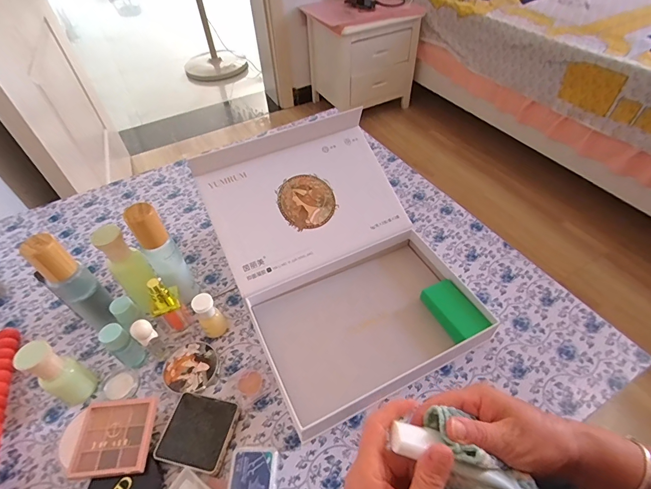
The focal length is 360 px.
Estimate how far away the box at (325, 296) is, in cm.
51.5
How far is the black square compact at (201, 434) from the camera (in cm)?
41.1
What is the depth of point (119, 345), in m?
0.442
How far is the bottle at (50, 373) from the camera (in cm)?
42.2
